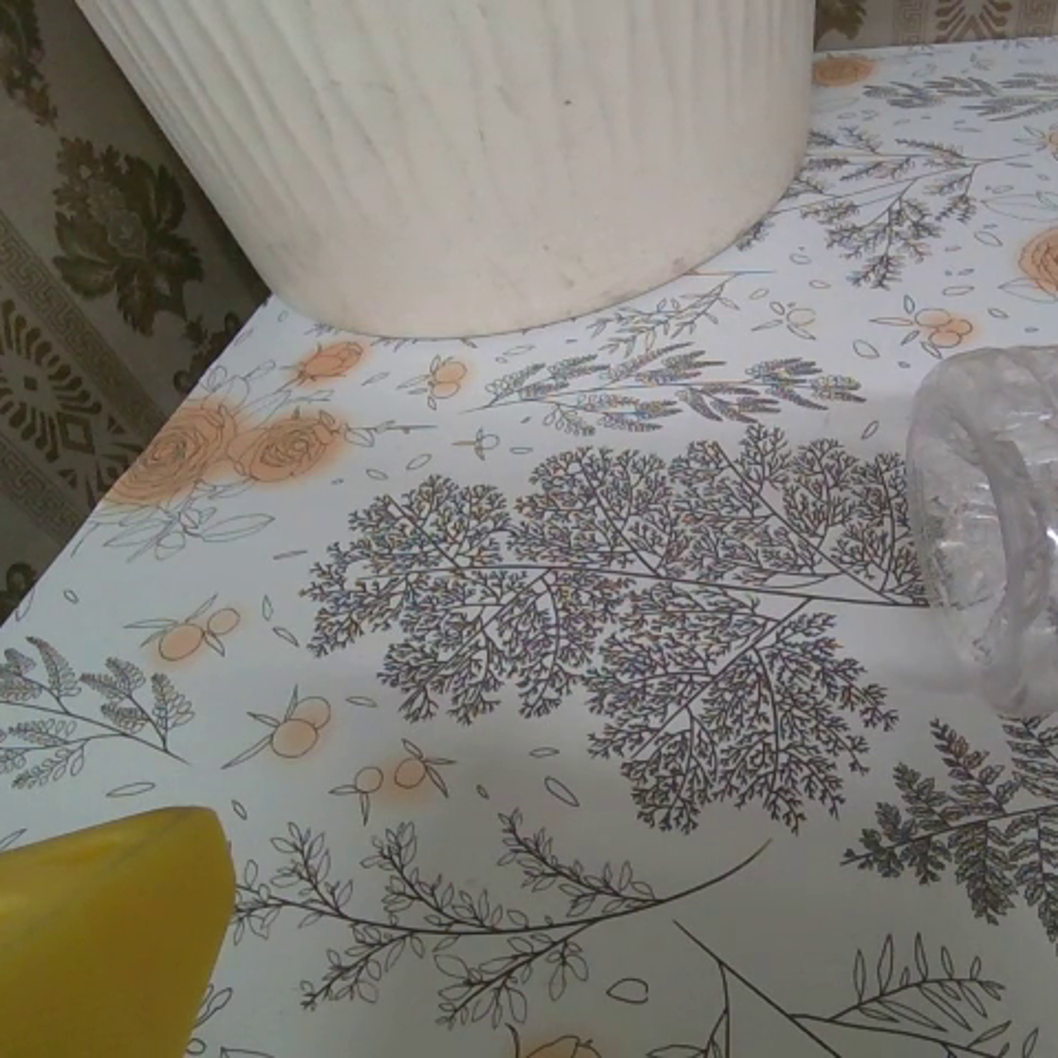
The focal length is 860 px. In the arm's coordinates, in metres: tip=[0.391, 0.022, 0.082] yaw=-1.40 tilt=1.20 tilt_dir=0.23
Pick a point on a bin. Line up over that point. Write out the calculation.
Bin: at (477, 155)
Spot straight below the gripper: (712, 1003)
Gap right in the picture ≈ -0.043 m
Gap up in the picture ≈ 0.184 m
Picture right, in the arm's axes = (cos(yaw), sin(yaw)) = (cos(-1.40), sin(-1.40)) = (0.170, -0.985)
Picture up, in the arm's axes = (-sin(yaw), cos(yaw)) = (0.985, 0.170)
Move = gap right × picture right + gap up × picture up = -0.043 × (0.170, -0.985) + 0.184 × (0.985, 0.170) = (0.174, 0.074) m
Goal = tip + move = (0.391, 0.022) + (0.174, 0.074) = (0.565, 0.096) m
Distance to move = √(0.174² + 0.074²) = 0.189 m
Lined up before the move (within 0.02 m)? 0.189 ≥ 0.02, so no
